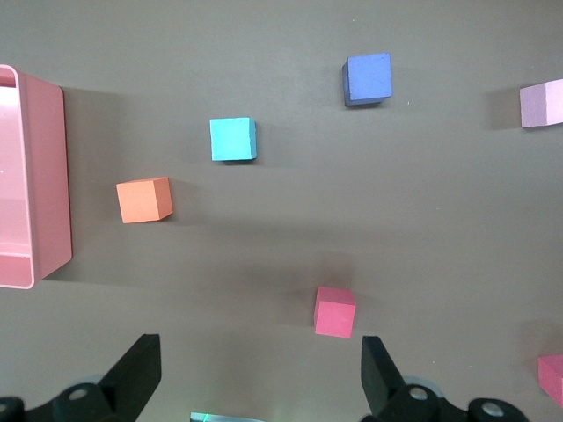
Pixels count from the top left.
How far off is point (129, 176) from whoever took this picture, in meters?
~0.580 meters
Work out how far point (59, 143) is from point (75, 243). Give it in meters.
~0.176 meters
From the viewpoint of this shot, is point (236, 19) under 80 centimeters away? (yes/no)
yes
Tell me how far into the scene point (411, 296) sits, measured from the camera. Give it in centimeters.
~59.8 centimeters
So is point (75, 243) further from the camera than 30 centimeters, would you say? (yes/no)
yes
